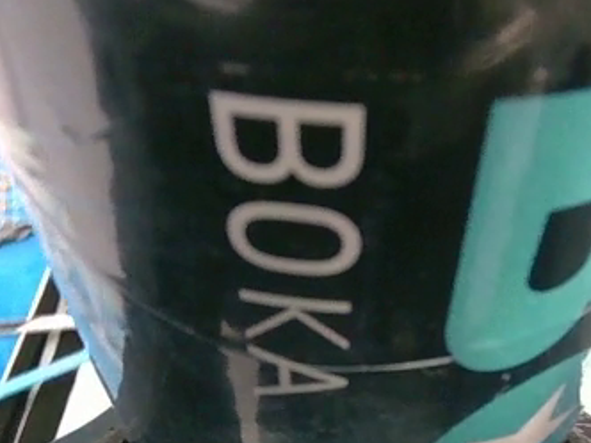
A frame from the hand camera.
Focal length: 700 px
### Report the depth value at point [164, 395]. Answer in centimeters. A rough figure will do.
7

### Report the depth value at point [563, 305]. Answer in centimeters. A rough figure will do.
6

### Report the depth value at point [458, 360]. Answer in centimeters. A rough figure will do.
6

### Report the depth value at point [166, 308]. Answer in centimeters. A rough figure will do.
6

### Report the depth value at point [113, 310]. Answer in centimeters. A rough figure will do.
7

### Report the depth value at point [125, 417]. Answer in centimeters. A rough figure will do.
9

